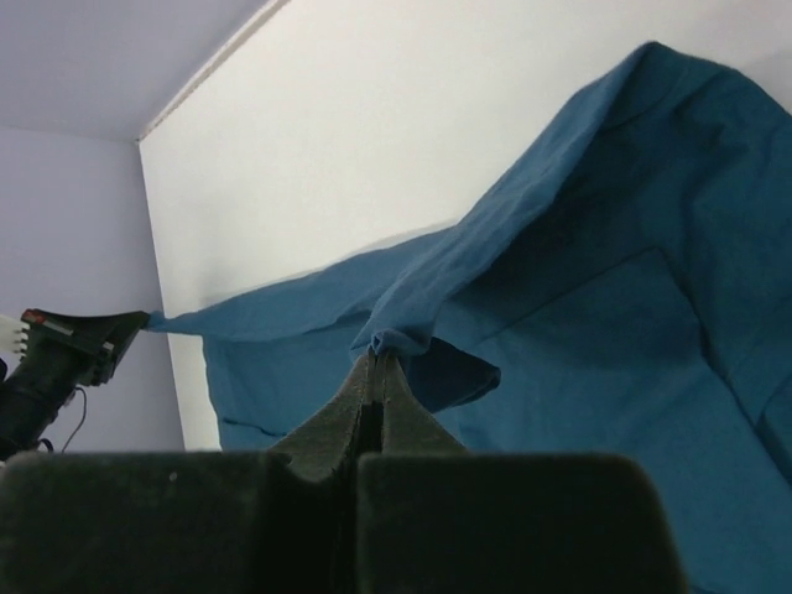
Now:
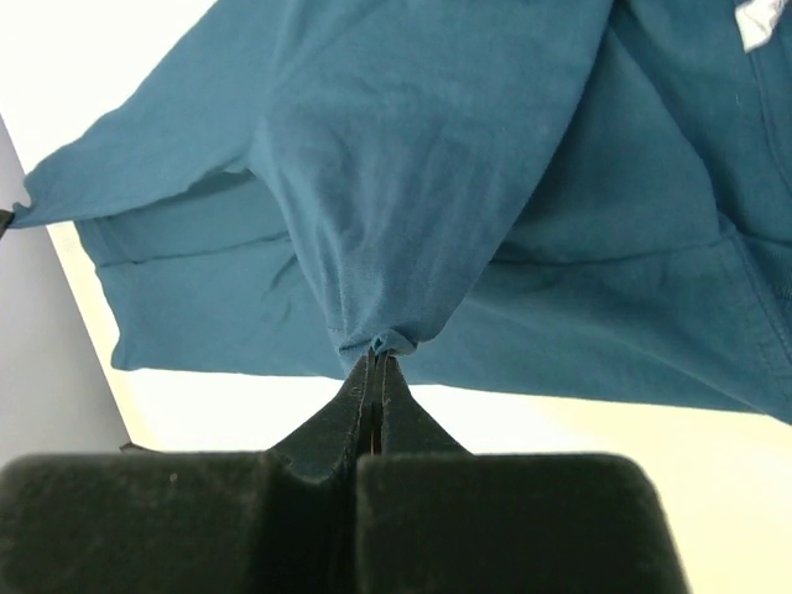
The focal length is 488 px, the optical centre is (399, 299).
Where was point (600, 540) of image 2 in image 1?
on the gripper
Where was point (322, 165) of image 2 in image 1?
hidden
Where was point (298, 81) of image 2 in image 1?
hidden
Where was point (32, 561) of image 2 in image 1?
on the gripper
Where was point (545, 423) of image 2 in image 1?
out of view
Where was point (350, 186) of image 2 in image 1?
hidden
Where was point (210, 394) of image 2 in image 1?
hidden
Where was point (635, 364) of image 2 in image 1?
out of view
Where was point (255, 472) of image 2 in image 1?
on the gripper
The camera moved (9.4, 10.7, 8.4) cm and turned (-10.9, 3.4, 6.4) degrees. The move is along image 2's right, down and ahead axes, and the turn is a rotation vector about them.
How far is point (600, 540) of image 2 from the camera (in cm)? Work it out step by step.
Same point in image 1: it moves with the camera, so can't triangulate
Depth ≈ 3.0 cm
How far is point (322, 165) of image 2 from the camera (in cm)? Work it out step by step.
Same point in image 1: hidden, so can't triangulate
Depth ≈ 23.9 cm
